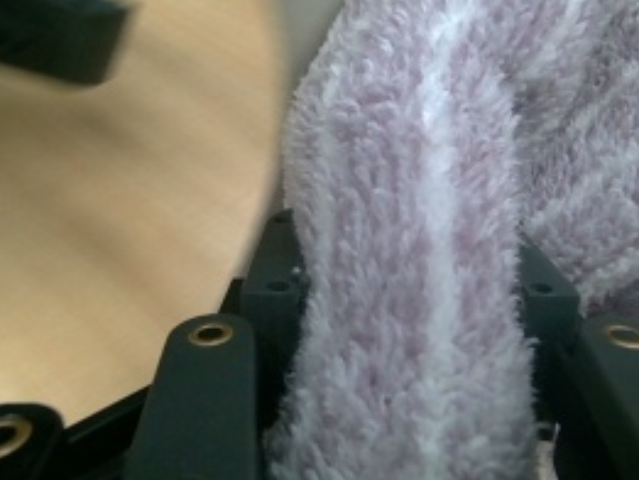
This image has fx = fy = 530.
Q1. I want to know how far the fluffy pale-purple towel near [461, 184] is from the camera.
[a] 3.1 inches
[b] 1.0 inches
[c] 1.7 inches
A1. [a]

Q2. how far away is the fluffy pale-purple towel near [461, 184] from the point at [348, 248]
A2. 0.8 inches

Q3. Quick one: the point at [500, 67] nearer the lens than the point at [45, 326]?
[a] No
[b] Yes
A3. [b]

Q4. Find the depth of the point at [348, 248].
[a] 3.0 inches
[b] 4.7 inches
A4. [a]

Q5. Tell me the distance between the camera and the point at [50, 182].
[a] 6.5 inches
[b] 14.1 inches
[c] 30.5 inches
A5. [a]

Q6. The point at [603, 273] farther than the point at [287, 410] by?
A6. 1.0 inches

